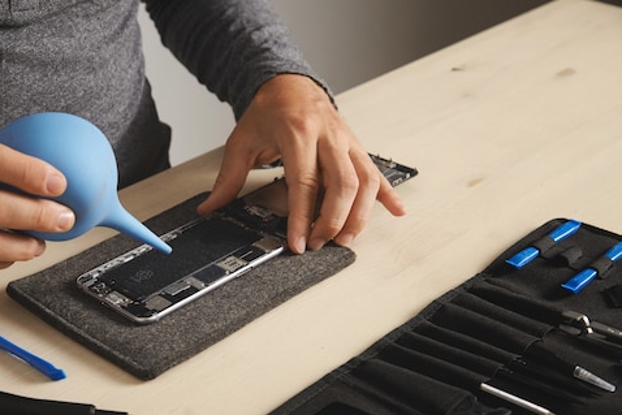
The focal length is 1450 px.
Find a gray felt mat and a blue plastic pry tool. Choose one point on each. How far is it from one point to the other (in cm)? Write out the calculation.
Gray felt mat: at (176, 324), depth ~ 92.1 cm
Blue plastic pry tool: at (20, 353), depth ~ 90.8 cm
Gap in the image plane ~ 9.9 cm
Depth gap = 92.1 - 90.8 = 1.3 cm
Straight-line distance = sqrt(gap in the image plane**2 + depth gap**2) = sqrt(9.9**2 + 1.3**2) = 10.0 cm
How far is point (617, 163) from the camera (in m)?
1.105
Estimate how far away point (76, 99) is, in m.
1.179
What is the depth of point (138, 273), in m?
0.966
